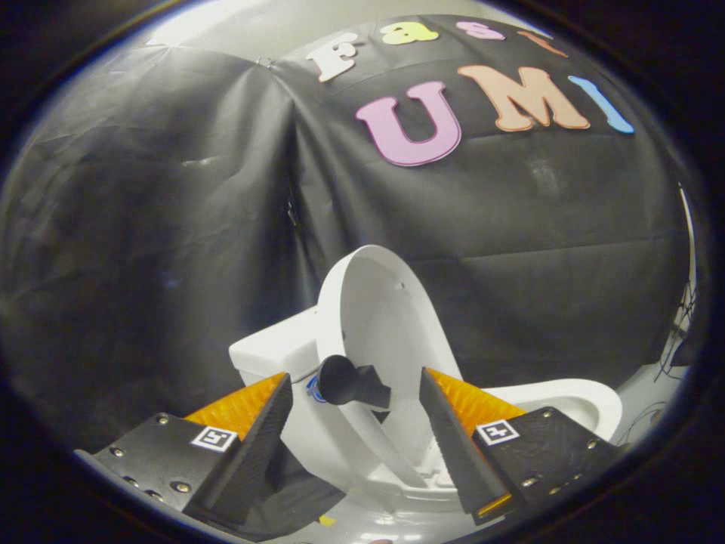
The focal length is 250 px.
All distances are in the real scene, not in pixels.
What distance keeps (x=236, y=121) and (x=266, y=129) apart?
0.14 metres

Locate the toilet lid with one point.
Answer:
(383, 318)

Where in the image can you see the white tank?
[269,351]

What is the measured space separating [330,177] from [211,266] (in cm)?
53.2

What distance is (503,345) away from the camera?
0.69m

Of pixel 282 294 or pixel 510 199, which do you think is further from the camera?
pixel 282 294

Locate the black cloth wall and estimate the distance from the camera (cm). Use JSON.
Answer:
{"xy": [154, 248], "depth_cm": 55.8}

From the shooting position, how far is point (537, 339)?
0.63 metres

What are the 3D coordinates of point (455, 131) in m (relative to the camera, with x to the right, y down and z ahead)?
(0.287, -0.498, 0.607)

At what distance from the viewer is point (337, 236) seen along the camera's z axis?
818 mm

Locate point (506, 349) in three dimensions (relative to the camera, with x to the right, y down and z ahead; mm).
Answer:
(483, 289, 690)

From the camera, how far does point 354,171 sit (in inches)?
31.44

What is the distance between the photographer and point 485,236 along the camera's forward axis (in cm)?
65.9

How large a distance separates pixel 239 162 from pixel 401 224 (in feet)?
2.11

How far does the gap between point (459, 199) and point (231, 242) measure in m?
0.71

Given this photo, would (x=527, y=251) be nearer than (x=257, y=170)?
Yes

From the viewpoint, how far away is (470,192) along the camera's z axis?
64.8 centimetres

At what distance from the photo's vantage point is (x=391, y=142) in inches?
28.08

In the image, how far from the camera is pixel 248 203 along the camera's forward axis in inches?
29.10

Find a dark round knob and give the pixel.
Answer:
(343, 380)

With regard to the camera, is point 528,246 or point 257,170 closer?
point 528,246
